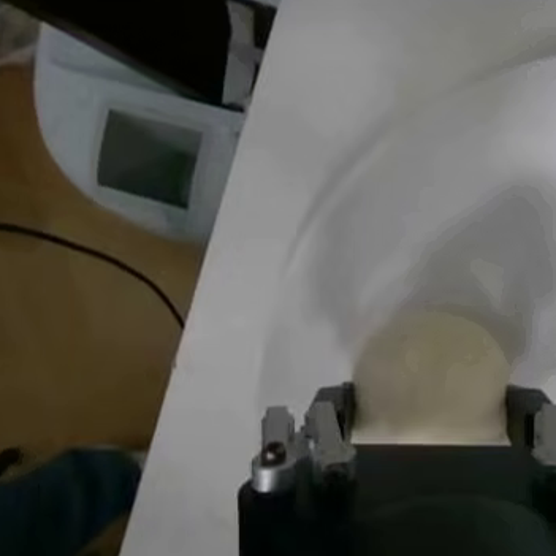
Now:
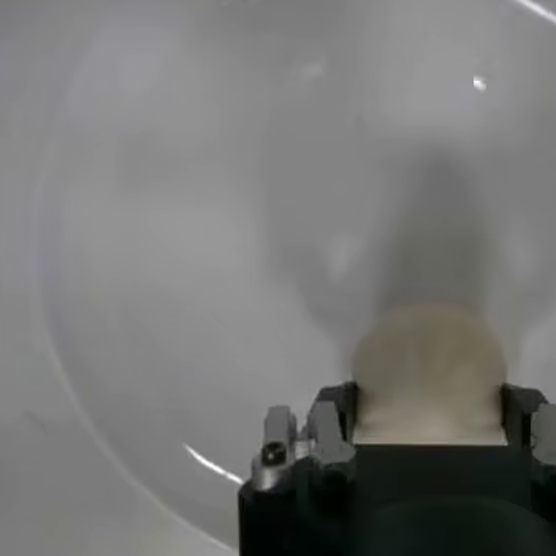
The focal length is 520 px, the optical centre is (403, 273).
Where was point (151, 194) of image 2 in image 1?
[369, 326]
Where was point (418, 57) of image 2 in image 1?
out of view
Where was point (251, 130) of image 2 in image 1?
[481, 278]
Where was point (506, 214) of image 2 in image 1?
out of view
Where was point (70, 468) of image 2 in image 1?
out of view
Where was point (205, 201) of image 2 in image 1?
hidden
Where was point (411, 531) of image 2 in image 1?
on the gripper
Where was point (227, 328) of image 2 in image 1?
hidden
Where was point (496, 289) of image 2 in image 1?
out of view
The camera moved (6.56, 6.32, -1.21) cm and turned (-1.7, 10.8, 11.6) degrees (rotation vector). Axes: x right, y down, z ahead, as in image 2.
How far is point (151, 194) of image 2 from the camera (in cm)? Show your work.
In image 1: (369, 326)
Lens distortion: small
Corrected for the turn = (369, 326) rotated by (1.7, -10.8, -11.6) degrees = (279, 328)
Shift in y = 328 - 194 = 134 px
Pixels from centre = 328 - 273 = 55 px
Depth = (focal length * move down - pixels from centre * move ahead) / shift = (520 * 6.32 - 55 * (-1.21)) / 134 = (3286.4 - (-66.55)) / 134 = 3352.95 / 134 = 25.0 cm
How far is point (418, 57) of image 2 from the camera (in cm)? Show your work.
In image 1: out of view, so can't triangulate
Depth by eye: about 26.3 cm
